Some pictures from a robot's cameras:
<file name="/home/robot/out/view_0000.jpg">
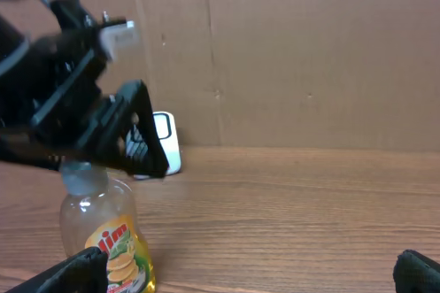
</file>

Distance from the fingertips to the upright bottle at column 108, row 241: 18.8cm.
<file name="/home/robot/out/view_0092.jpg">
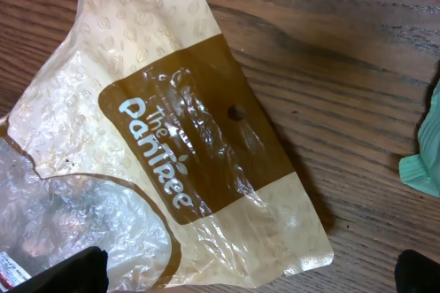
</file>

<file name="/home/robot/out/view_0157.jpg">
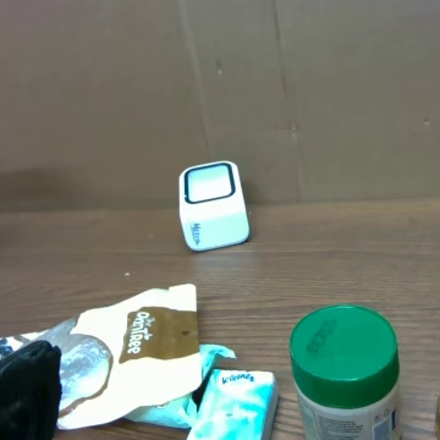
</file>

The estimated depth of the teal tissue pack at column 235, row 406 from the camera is 28.0cm.
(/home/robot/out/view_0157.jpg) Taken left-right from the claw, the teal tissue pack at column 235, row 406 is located 2.5cm to the left.
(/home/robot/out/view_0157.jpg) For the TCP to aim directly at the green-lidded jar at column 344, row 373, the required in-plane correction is 4.1cm to the right and 9.9cm down.
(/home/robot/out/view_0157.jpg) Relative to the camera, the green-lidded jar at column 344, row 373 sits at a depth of 22.0cm.
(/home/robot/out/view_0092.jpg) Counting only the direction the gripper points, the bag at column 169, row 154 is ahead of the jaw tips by 4.4cm.
